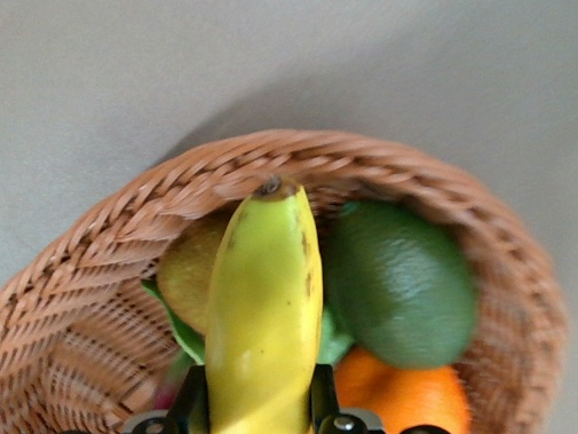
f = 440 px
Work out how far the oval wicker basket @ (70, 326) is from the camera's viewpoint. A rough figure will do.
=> 0.24 m
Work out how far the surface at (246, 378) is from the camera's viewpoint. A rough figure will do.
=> 0.13 m
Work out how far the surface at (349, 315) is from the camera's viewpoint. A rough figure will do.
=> 0.19 m
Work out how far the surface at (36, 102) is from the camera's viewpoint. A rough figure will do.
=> 0.22 m
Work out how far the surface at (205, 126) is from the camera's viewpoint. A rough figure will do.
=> 0.23 m
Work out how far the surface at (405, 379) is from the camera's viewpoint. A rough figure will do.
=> 0.21 m
